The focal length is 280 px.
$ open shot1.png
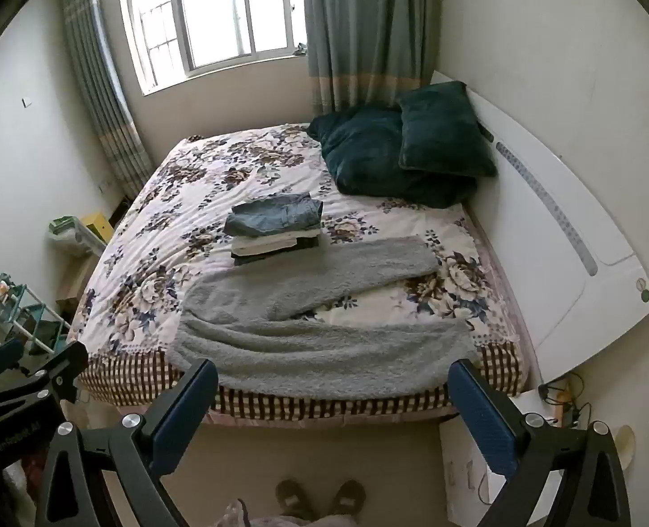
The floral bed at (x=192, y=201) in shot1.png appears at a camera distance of 1.231 m.
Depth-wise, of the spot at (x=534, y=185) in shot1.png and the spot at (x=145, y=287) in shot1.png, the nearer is the spot at (x=534, y=185) in shot1.png.
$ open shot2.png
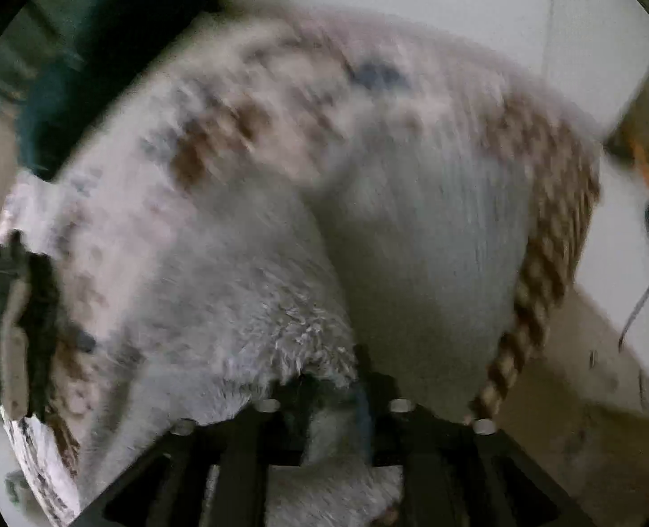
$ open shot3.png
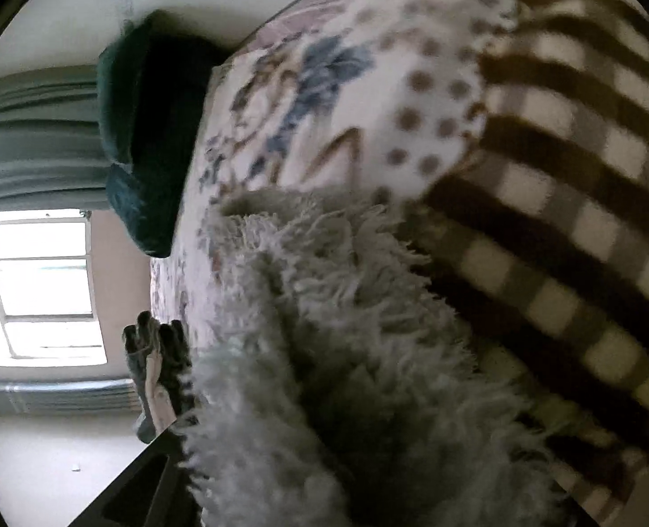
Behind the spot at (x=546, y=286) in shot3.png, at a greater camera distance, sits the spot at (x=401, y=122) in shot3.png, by 0.054 m.
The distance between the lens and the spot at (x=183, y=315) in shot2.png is 0.116 m.
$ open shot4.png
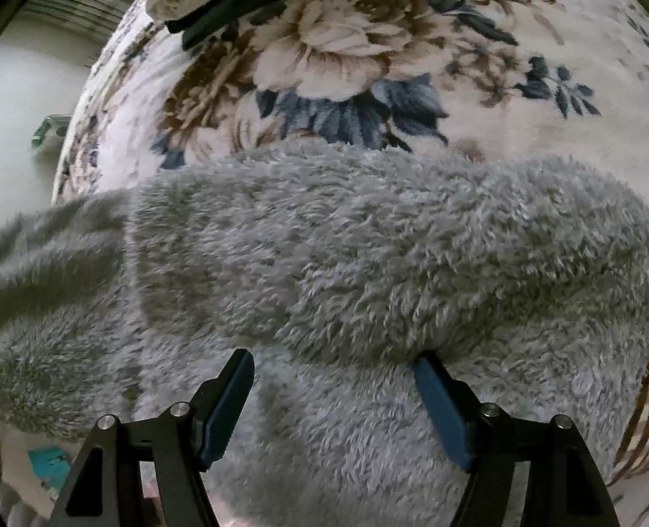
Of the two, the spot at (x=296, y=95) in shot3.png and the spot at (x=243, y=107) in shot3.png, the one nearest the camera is the spot at (x=296, y=95) in shot3.png.
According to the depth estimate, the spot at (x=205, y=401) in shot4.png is 0.078 m from the camera.
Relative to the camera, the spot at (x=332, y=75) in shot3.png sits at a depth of 0.180 m.
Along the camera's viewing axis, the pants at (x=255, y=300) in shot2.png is 0.109 m out.
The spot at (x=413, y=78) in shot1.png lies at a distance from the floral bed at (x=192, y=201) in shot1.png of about 1.608 m.
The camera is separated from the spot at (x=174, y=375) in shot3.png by 0.571 m.
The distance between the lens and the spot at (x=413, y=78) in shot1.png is 1.511 m.
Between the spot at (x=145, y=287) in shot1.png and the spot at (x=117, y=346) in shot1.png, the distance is 0.261 m.
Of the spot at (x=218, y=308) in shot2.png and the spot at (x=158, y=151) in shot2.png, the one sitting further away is the spot at (x=158, y=151) in shot2.png.
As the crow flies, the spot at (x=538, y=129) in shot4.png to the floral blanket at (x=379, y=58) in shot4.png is 0.133 m.
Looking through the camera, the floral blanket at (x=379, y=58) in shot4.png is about 0.174 m away.
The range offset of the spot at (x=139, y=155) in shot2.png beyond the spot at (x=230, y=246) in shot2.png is 0.021 m.
